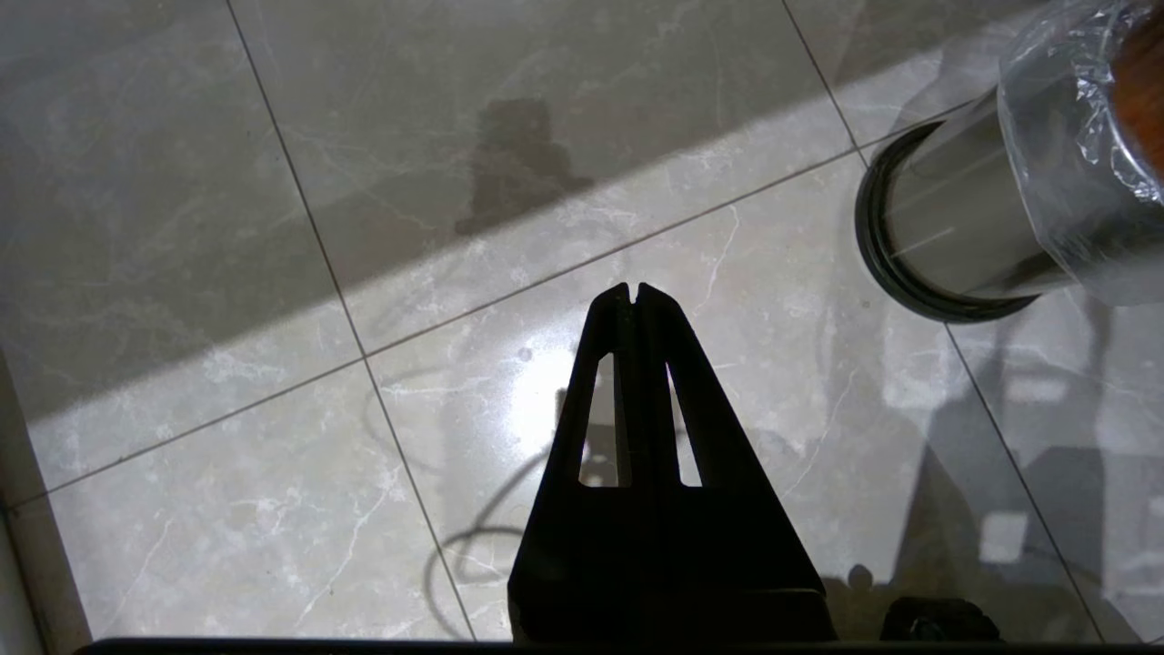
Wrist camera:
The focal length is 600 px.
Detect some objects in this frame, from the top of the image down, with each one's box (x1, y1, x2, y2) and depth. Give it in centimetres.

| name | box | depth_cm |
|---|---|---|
| clear plastic bag | [998, 0, 1164, 305] | 38.1 |
| metal trash can | [856, 0, 1164, 323] | 40.6 |

